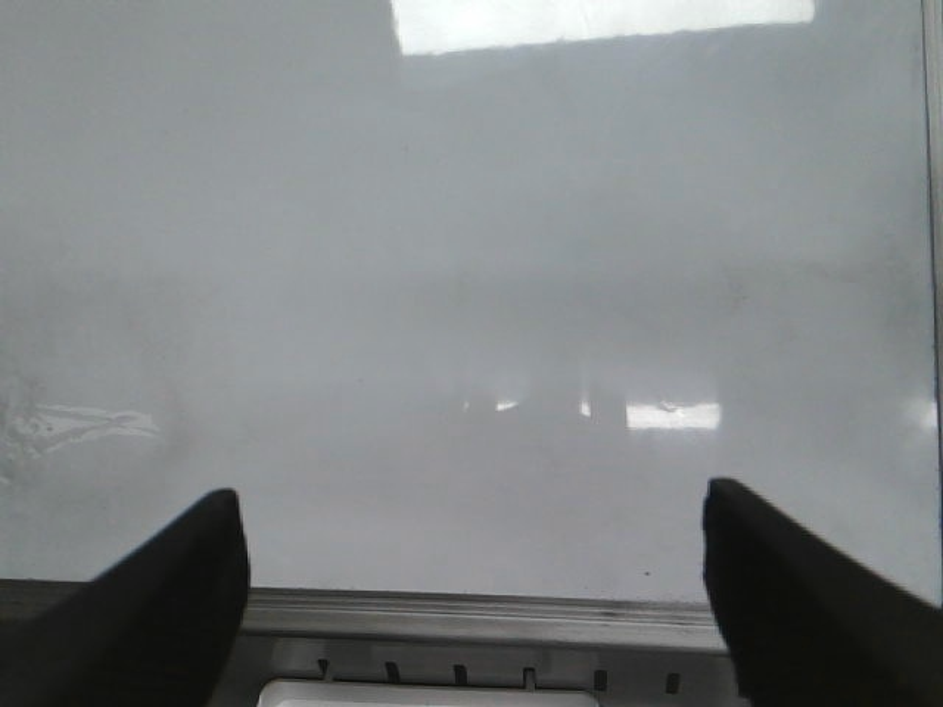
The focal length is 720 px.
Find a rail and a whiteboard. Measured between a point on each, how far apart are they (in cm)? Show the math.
Rail: at (486, 613), depth ~ 30.6 cm
Whiteboard: at (441, 221), depth ~ 31.3 cm
Offset in the image plane ~ 16.8 cm
Depth offset = 31.3 - 30.6 = 0.7 cm
Straight-line distance = sqrt(offset in the image plane**2 + depth offset**2) = sqrt(16.8**2 + 0.7**2) = 16.8 cm
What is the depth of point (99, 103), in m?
0.330
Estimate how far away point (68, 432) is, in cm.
33.1
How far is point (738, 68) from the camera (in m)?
0.300
